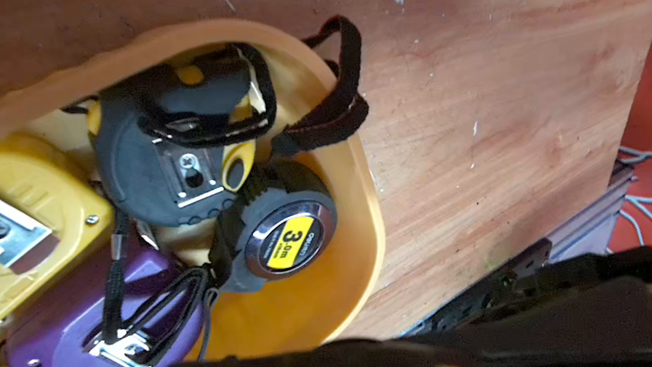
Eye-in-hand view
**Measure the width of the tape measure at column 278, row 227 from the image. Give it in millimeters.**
71 mm.

